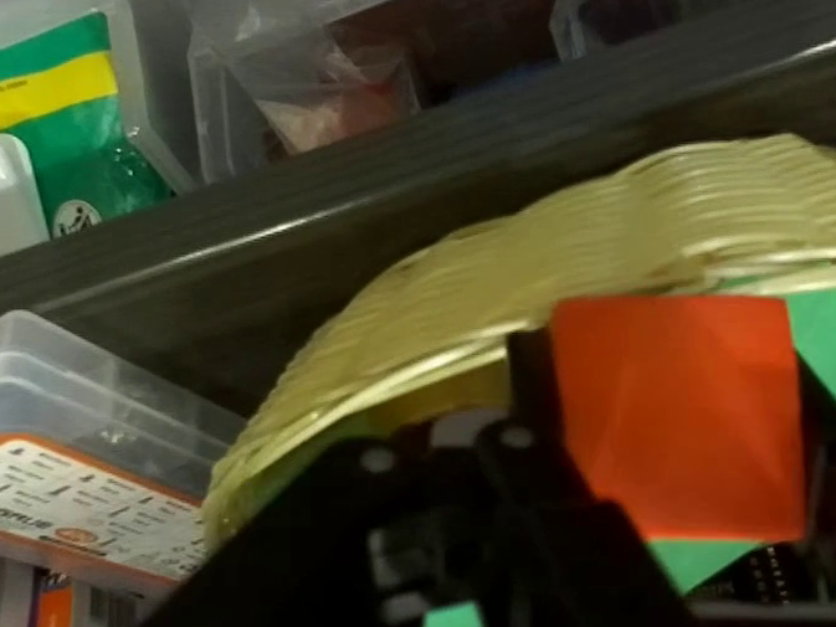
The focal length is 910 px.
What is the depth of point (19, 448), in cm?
26.3
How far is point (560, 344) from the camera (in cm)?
15.1
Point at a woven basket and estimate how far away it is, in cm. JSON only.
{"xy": [773, 215], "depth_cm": 19.3}
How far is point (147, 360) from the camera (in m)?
0.281
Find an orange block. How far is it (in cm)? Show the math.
Position in the image: (673, 364)
Edge pixels: (670, 296), (687, 538)
Size in pixels = sqrt((687 - 670)^2 + (538 - 296)^2) = 243 px
Physical size ≈ 3.9 cm
Distance from the camera = focal length * physical size / size in pixels = 910 * 3.9 / 243 = 14.6 cm
